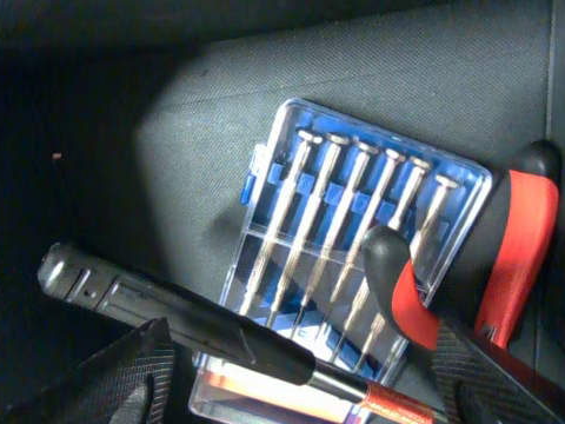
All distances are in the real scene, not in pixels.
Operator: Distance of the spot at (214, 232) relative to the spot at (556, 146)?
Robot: 12.7 cm
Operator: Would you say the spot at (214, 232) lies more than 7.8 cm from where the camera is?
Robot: Yes
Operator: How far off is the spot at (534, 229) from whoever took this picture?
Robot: 13.0 cm
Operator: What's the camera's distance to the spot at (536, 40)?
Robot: 11.8 cm
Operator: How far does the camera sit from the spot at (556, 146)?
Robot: 12.5 cm
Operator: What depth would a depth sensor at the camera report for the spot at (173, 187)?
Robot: 14.8 cm
